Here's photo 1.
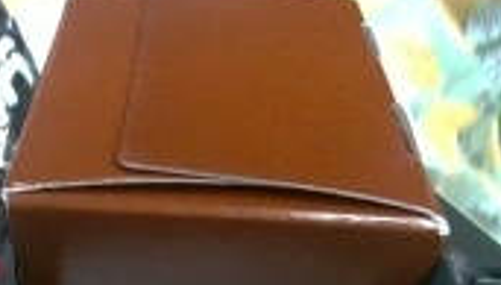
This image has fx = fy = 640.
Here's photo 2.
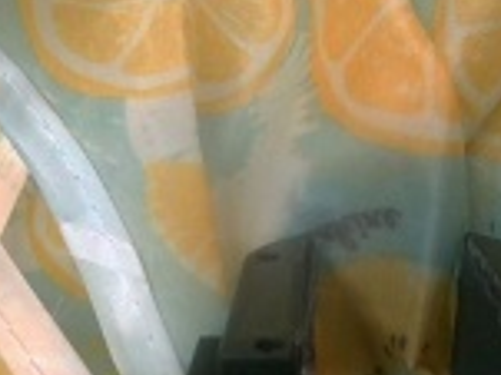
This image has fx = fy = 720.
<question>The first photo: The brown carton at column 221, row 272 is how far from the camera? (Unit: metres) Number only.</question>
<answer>0.081</answer>
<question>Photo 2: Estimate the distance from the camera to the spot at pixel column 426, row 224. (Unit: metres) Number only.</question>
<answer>0.093</answer>
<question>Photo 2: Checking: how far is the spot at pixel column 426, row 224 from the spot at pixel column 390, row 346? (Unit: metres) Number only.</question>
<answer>0.017</answer>
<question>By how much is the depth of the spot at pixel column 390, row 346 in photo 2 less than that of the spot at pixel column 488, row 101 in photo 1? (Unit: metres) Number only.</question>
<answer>0.180</answer>
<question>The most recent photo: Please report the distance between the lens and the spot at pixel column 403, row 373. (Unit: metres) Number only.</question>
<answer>0.092</answer>
